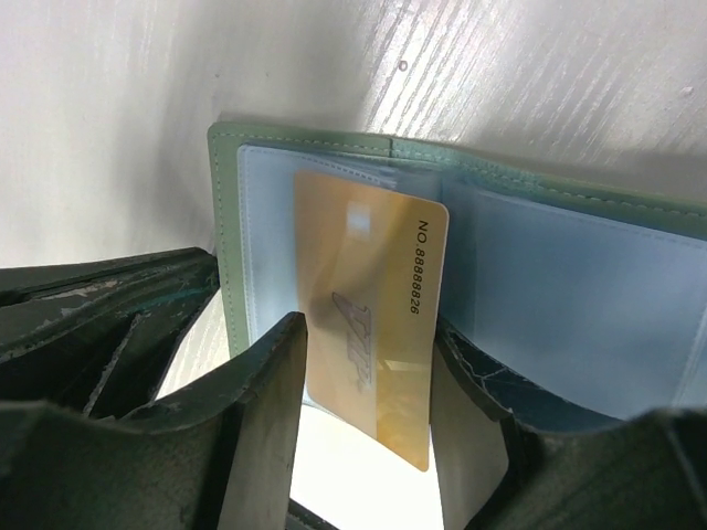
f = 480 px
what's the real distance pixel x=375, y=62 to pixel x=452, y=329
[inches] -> 2.9 in
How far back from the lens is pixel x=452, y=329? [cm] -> 12.2 cm
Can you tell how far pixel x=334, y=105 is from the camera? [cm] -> 13.6 cm
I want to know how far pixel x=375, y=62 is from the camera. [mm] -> 127 mm
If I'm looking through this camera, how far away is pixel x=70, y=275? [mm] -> 131 mm
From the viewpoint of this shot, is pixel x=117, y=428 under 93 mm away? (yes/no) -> yes
